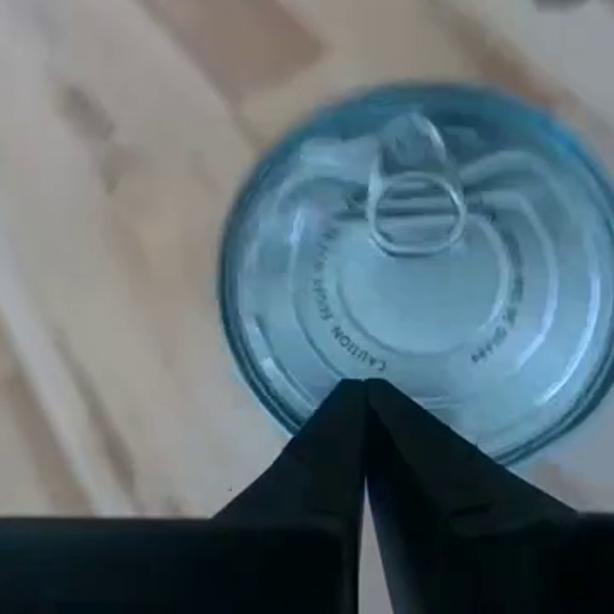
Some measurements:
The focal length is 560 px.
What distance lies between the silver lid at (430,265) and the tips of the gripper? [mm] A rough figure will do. 38 mm
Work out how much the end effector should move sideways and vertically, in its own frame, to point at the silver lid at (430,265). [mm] right: 16 mm and up: 22 mm
